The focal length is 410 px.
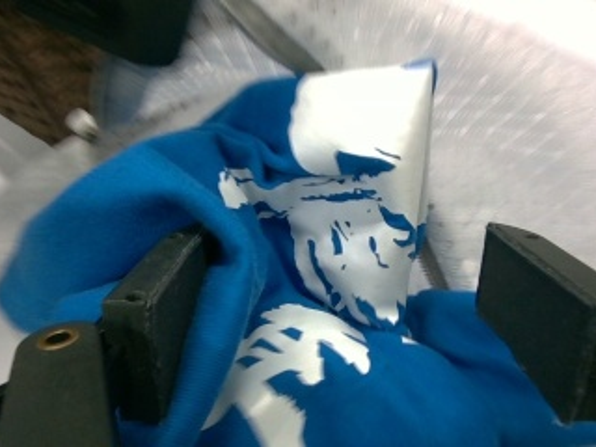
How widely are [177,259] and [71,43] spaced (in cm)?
17.9

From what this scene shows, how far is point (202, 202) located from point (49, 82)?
168 millimetres

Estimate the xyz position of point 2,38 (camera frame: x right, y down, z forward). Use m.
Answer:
(-0.135, -0.085, 0.189)

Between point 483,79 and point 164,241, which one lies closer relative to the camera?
point 164,241

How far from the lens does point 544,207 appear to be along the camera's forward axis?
0.562ft

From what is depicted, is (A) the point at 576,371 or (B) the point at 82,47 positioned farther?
(B) the point at 82,47

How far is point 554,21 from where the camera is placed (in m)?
0.281

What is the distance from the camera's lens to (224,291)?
0.277 ft

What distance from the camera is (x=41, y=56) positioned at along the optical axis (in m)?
0.195

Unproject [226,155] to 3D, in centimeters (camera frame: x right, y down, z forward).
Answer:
(-1.7, -1.6, 9.7)

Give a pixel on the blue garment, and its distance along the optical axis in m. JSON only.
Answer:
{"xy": [151, 213], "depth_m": 0.088}

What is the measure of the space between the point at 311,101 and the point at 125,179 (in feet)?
0.162

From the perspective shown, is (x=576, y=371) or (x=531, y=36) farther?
(x=531, y=36)

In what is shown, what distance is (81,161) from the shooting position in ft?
0.742

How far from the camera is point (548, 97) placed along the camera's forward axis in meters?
0.222

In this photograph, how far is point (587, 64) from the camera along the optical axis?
241 mm

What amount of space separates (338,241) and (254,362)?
0.040 metres

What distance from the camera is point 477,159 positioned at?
196 mm
